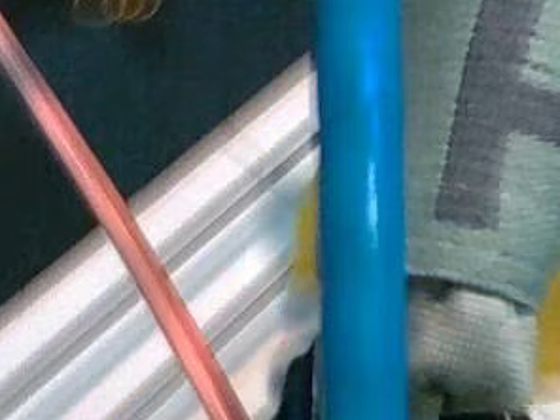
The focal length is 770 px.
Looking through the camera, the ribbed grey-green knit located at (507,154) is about 7.2 centimetres away.
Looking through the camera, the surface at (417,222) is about 7.3 centimetres away.
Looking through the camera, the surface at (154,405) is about 82.3 centimetres away.
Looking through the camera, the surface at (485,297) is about 7.1 centimetres away.
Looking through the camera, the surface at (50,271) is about 89.3 centimetres away.
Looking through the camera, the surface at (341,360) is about 6.0 centimetres away.
